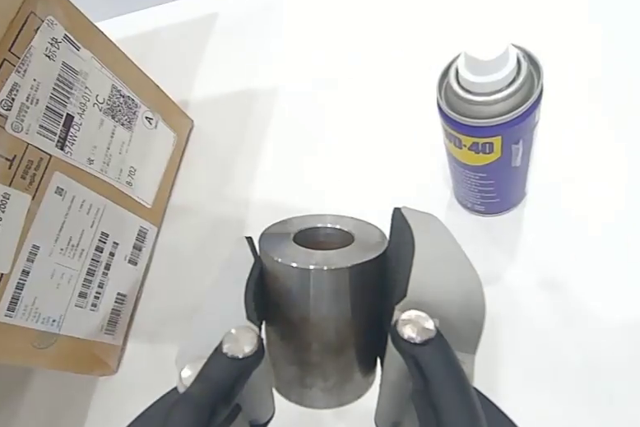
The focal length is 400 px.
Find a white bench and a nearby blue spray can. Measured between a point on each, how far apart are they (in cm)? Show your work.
White bench: at (606, 366), depth: about 19.1 cm
Nearby blue spray can: at (491, 136), depth: about 17.3 cm
Difference across the image: about 12.6 cm
Depth difference = 19.1 - 17.3 = 1.8 cm
Distance = sqrt(difference across the image^2 + depth difference^2) = sqrt(12.6^2 + 1.8^2) = 12.7 cm
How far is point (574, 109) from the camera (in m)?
0.246
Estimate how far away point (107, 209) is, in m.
0.294
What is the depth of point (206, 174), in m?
0.342
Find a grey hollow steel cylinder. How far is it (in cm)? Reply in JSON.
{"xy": [320, 317], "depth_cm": 9.7}
